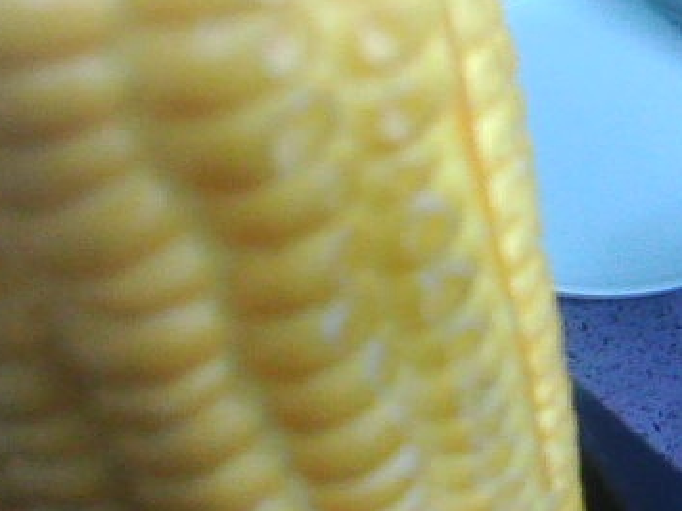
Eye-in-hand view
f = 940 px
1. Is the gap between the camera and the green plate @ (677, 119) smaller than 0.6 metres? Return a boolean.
true
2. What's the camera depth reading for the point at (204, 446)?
0.063 metres
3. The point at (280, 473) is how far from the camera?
0.066 metres
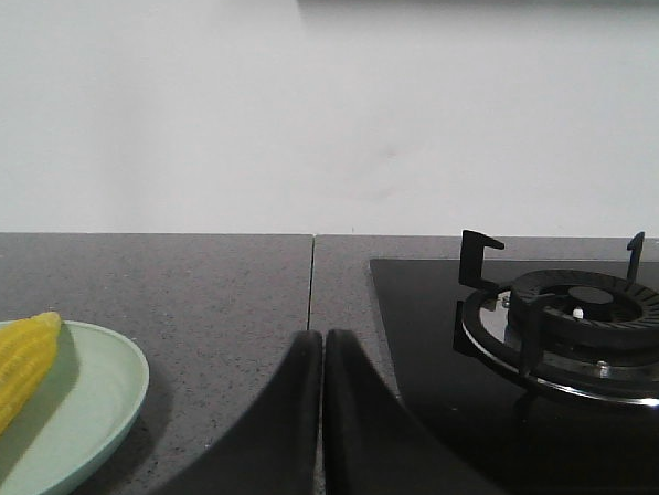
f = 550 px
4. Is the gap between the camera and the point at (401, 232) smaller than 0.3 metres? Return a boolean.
false
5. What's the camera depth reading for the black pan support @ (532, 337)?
0.366 metres
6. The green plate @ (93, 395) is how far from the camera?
0.324 metres
